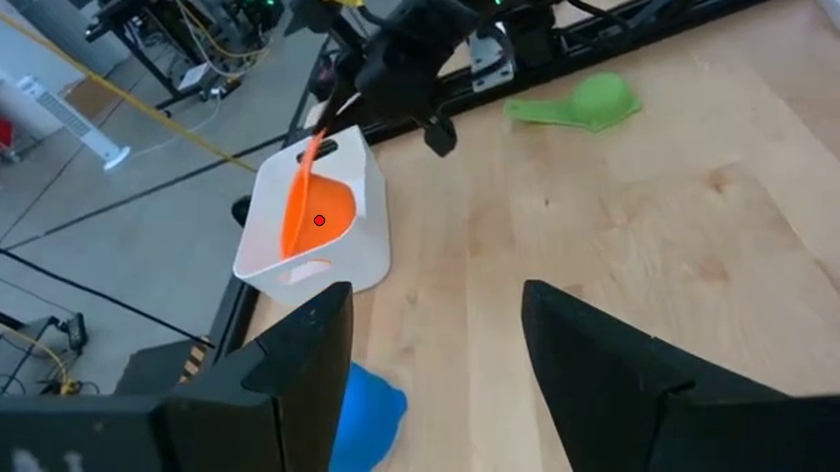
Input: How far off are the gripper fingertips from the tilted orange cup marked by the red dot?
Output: 0.351 m.
